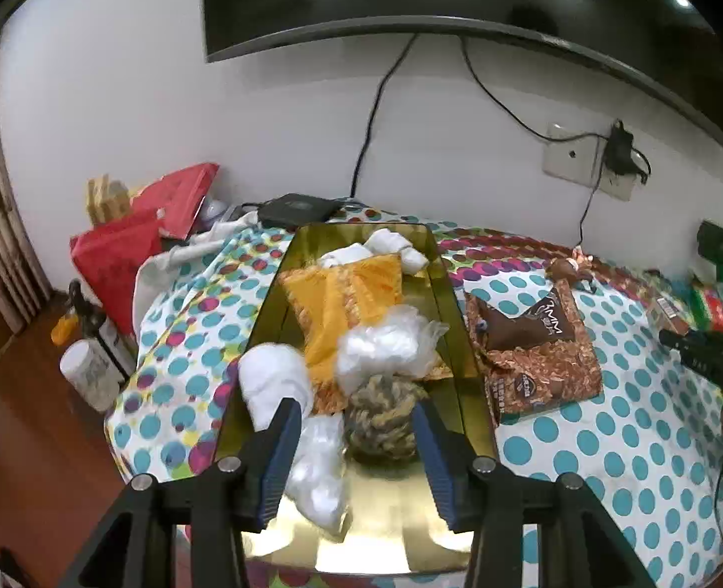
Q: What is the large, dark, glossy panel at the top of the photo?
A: It looks like a wall-mounted television screen.
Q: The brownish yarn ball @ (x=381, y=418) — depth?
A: around 0.160 meters
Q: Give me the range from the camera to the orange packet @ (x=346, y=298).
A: around 0.241 meters
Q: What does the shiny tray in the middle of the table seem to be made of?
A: It seems to be made of gold-coloured metal.
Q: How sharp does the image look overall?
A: Somewhat soft and slightly blurry
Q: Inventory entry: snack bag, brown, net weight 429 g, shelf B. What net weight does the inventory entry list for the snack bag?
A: 429 g
